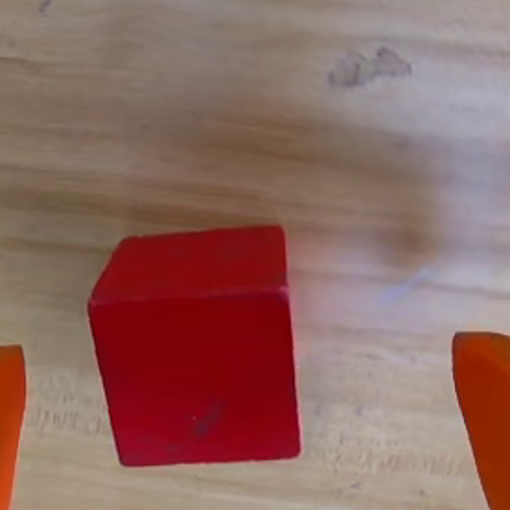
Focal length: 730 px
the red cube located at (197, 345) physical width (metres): 0.04
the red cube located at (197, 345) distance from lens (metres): 0.14
